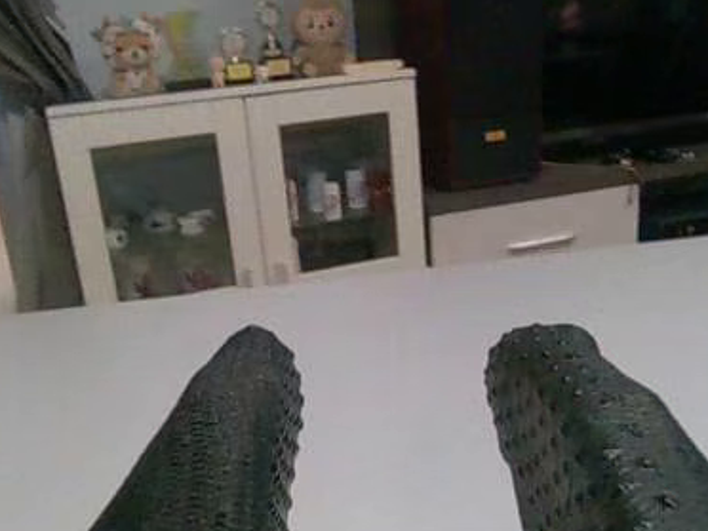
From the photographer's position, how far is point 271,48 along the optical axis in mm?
1420

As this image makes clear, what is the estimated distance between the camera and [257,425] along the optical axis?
0.08 m

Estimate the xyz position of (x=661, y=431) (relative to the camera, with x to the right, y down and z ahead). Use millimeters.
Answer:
(28, 15, 71)

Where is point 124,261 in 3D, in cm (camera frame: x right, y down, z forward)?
(-37.1, -0.6, 125.0)

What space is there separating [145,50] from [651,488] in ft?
4.52

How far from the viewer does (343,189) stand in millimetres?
1358

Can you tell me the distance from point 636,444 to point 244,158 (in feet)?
3.96

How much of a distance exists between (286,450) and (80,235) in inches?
46.23

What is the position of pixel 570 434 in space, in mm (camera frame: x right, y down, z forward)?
(21, 17, 75)

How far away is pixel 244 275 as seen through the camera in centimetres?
129.5

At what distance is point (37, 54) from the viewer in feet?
4.30

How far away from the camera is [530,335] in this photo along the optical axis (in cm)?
9.3

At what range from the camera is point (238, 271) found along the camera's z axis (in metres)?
1.29

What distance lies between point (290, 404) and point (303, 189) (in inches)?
49.38

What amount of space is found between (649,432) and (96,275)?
47.59 inches

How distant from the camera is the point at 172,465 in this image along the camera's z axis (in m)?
0.07

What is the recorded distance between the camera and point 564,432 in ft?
0.25
